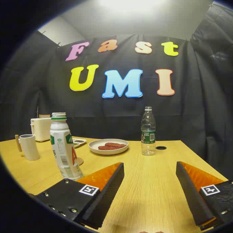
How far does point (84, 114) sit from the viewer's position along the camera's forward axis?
39.89 inches

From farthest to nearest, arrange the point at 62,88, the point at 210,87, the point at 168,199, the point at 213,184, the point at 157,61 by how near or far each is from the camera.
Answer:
1. the point at 62,88
2. the point at 157,61
3. the point at 210,87
4. the point at 168,199
5. the point at 213,184

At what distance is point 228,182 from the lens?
35 mm

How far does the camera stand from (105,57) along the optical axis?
3.379 ft

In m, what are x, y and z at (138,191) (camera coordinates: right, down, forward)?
(0.032, 0.196, 0.192)

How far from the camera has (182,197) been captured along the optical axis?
134mm

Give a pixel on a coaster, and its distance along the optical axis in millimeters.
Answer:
(79, 161), 379 millimeters

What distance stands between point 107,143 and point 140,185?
41.6cm

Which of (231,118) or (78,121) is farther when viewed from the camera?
(78,121)

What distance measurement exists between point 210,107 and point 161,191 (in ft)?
2.767

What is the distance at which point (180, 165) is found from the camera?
4.28 inches

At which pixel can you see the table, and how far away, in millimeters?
[149, 183], 218 millimeters

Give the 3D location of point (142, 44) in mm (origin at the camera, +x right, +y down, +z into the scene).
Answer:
(202, -950, 962)

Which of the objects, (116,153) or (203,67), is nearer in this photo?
(116,153)

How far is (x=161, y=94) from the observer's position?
34.31 inches

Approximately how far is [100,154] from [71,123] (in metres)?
0.702

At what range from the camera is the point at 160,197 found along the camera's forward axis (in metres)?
0.153

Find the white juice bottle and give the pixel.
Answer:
[62, 146]

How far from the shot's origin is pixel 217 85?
0.568 m

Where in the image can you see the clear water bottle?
(148, 132)

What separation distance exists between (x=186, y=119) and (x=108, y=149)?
0.710m
